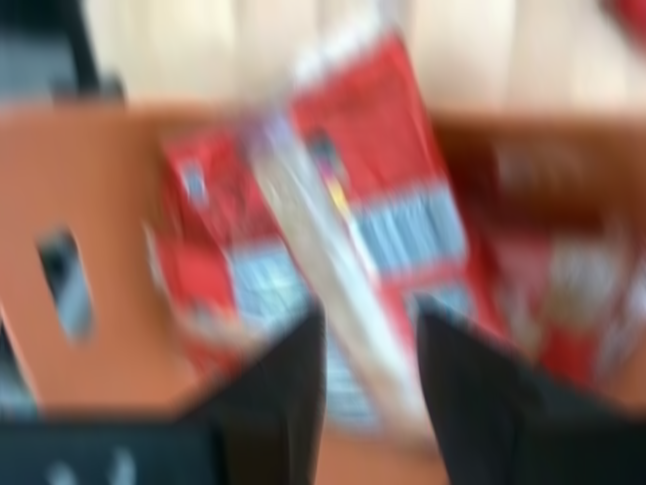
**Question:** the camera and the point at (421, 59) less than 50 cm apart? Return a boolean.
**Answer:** True

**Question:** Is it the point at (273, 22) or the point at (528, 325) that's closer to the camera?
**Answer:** point at (528, 325)

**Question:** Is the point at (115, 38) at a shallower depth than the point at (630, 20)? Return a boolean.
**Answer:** False

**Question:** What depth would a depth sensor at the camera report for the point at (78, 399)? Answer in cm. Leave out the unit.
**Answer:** 23.3

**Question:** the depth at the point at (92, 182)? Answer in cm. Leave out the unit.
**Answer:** 21.3

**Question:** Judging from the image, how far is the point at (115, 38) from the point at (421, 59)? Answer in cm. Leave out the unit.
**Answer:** 18.4

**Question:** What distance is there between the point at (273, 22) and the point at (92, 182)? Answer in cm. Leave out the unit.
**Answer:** 12.1

